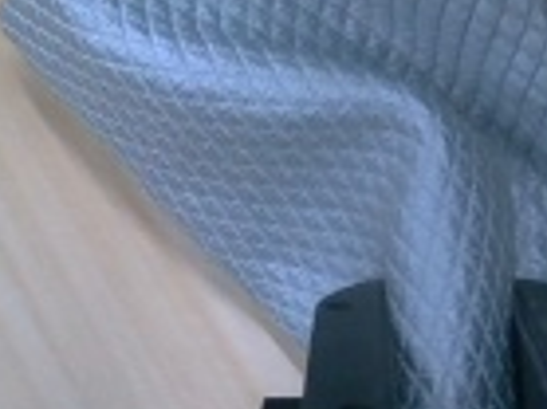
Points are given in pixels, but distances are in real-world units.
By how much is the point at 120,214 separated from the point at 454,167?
65 millimetres

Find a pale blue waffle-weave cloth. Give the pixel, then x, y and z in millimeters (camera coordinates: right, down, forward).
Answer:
[348, 84], at (8, -12, 92)

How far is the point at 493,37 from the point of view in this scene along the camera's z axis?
0.09 meters

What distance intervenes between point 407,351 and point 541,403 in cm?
1.4

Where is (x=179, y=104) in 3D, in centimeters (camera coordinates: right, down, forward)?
(-1.0, -1.1, 9.7)

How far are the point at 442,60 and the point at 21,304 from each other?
0.08 m

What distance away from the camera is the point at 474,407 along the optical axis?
0.07m

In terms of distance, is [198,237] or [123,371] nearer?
[198,237]

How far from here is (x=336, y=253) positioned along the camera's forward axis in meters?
0.10

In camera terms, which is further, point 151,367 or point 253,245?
point 151,367

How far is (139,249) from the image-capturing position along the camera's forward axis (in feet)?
0.44

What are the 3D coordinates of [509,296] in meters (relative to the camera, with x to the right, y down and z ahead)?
(0.024, 0.009, 0.083)

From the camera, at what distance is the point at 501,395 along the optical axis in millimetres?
77

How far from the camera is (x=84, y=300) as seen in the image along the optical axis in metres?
0.13

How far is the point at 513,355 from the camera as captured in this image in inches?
3.16

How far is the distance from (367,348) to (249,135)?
0.099 ft

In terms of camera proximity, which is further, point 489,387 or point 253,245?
point 253,245

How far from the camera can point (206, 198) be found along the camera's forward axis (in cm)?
10.1
